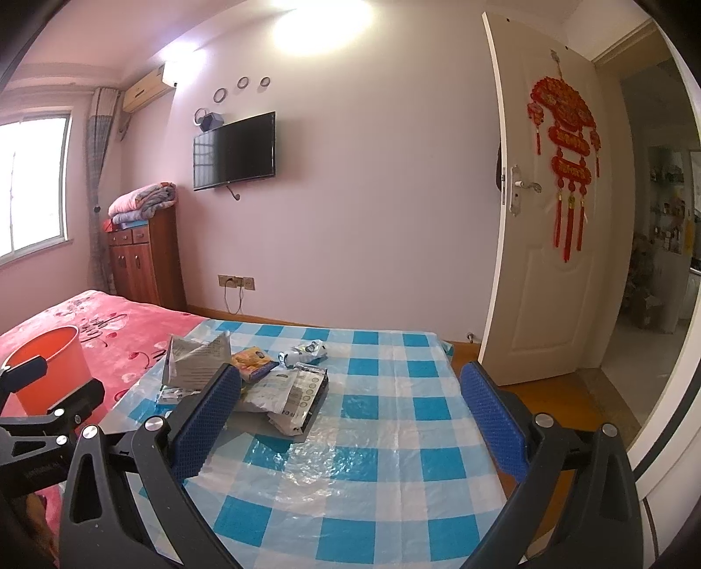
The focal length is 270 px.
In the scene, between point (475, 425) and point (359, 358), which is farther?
point (359, 358)

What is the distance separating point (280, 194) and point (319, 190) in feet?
0.877

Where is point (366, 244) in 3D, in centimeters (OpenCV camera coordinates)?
(8.0, -26.1, 154.2)

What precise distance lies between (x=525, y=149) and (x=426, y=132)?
1.923ft

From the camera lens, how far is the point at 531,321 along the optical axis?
1.085m

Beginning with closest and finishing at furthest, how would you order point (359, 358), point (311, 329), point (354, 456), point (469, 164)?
1. point (354, 456)
2. point (359, 358)
3. point (311, 329)
4. point (469, 164)

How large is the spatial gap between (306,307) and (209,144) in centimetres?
136.1

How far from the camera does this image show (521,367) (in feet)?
3.846

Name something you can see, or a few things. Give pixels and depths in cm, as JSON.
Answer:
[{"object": "white pouches", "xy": [287, 392], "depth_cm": 34.4}, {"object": "wooden floor", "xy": [547, 390], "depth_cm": 114.8}, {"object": "grey bag", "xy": [195, 356], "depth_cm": 34.5}, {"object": "orange wrapper", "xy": [252, 361], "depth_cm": 39.1}, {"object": "open white door", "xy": [539, 244], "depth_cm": 97.0}]

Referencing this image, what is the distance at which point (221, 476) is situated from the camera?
242 millimetres

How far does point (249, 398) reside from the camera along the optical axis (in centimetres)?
33.6

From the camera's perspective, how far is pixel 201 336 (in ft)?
1.830

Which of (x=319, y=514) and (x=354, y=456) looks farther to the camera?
(x=354, y=456)

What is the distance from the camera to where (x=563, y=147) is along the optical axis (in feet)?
2.676

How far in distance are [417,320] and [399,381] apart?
1193 millimetres

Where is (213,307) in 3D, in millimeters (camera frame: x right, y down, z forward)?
(-1140, 142, 2001)

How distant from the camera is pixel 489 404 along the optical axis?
0.082 meters

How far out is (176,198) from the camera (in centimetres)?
178.4
